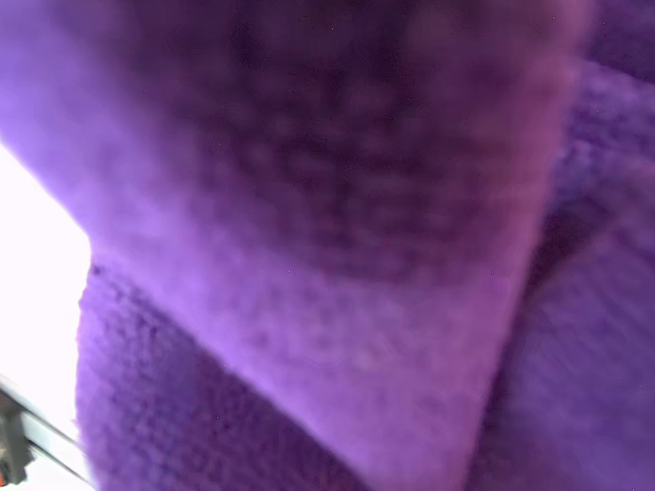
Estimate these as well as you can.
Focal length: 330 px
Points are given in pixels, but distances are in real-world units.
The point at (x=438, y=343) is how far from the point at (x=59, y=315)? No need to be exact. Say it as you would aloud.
Eighteen centimetres
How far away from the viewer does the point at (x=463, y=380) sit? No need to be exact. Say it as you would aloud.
Seven centimetres
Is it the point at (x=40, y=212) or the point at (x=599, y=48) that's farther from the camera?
The point at (x=40, y=212)
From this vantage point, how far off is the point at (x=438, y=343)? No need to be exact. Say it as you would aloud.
Seven centimetres
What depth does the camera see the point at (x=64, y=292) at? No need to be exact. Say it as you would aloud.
Fifteen centimetres
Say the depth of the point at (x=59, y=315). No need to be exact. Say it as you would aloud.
Sixteen centimetres
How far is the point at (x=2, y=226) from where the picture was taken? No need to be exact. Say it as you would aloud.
Sixteen centimetres
